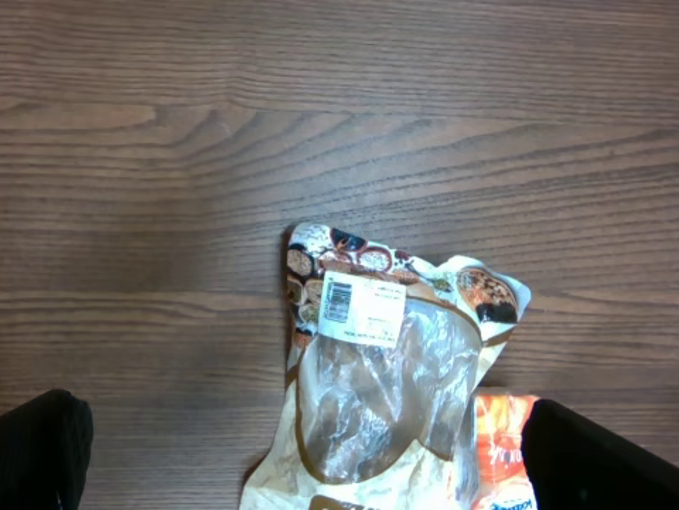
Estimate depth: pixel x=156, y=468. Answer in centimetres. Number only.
30.1
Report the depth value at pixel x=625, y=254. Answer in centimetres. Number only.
35.4
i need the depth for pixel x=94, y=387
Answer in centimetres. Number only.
29.1
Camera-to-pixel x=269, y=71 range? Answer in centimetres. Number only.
30.3
